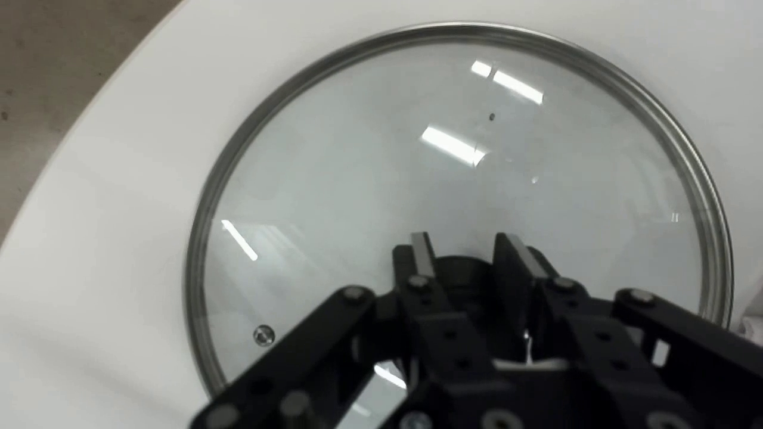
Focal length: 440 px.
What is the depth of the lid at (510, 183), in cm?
20.2
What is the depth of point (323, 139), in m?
0.200
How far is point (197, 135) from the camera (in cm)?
20.5
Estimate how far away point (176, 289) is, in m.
0.217
